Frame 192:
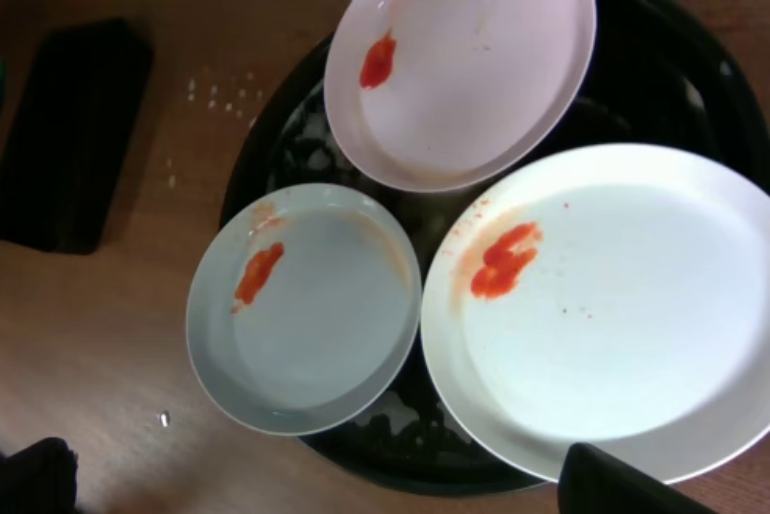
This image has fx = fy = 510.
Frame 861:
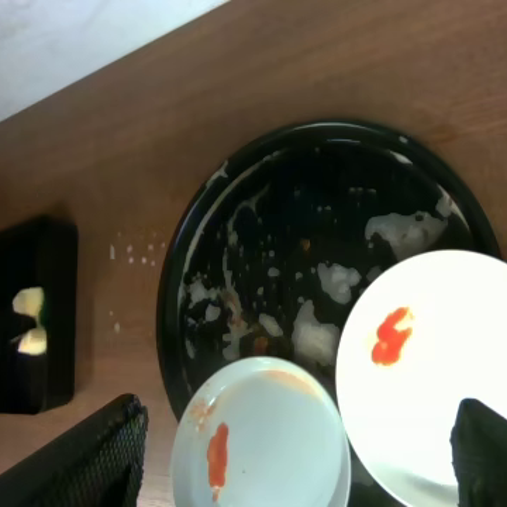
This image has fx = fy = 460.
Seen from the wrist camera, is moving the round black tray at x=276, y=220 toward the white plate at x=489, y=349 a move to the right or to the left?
Right
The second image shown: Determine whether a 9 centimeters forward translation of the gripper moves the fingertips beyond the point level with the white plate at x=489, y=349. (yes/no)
No
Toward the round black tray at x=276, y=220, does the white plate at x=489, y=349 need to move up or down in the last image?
Up
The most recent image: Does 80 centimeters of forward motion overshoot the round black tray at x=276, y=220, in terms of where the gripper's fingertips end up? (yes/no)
Yes
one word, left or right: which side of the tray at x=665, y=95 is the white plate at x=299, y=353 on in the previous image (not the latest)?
Left
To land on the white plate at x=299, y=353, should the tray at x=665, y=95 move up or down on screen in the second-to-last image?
Down
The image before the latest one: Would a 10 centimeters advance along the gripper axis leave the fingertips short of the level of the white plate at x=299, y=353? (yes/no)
Yes
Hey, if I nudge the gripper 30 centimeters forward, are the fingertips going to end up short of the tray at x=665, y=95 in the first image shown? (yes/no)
No
